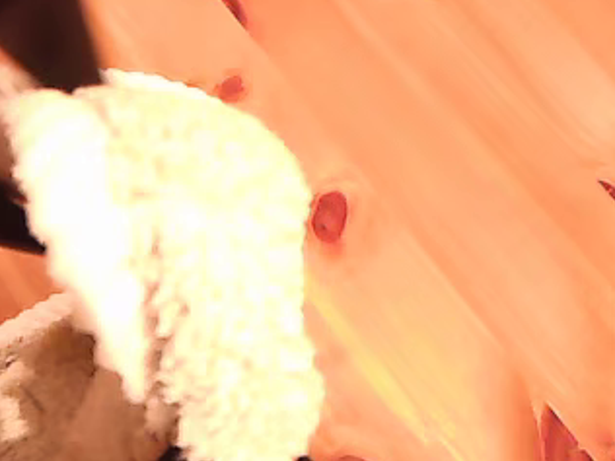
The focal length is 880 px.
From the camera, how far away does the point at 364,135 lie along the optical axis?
38.3 cm

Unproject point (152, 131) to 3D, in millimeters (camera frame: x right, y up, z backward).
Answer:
(-21, 14, -119)

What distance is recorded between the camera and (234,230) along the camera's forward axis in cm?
11.3

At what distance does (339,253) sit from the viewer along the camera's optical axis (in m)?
0.356

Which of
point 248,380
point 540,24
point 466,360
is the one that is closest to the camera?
point 248,380

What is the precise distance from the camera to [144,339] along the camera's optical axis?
10.6cm

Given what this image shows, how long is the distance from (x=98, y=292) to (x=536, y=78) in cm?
34.9

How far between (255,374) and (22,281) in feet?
0.739

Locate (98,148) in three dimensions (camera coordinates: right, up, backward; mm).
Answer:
(-27, 11, -114)

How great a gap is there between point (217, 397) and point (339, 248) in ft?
0.835

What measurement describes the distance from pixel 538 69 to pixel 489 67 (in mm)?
25

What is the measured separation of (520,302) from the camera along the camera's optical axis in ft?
1.220

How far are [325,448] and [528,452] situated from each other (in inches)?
3.18

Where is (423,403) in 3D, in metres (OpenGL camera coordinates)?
(0.044, -0.066, -0.341)

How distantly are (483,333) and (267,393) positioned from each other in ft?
0.873

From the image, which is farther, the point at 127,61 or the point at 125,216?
the point at 127,61

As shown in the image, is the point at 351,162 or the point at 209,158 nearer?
the point at 209,158

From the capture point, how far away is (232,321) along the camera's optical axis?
0.107 m

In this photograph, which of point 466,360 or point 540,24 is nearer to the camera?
point 466,360

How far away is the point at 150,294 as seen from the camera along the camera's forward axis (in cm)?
10.7

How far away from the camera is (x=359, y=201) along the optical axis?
1.208ft

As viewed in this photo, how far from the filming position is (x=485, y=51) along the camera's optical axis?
421mm

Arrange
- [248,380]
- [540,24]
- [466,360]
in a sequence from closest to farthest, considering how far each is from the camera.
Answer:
1. [248,380]
2. [466,360]
3. [540,24]
